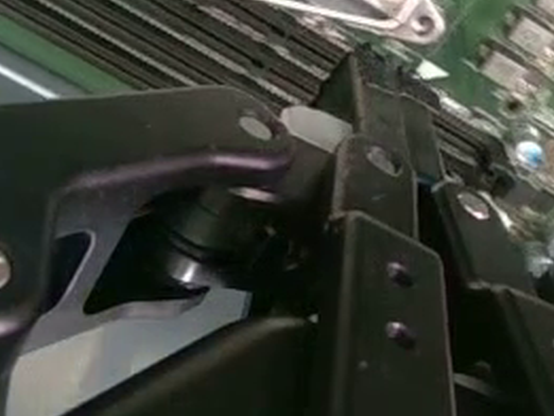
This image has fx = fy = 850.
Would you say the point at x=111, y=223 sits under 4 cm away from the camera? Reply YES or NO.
NO
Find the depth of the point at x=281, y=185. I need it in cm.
11.2 cm
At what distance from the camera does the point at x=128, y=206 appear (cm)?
9.5 cm
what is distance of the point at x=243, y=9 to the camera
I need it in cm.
20.2 cm
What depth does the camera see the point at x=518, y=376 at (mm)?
89 mm
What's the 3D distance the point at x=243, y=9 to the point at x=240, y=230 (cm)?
10.6 cm
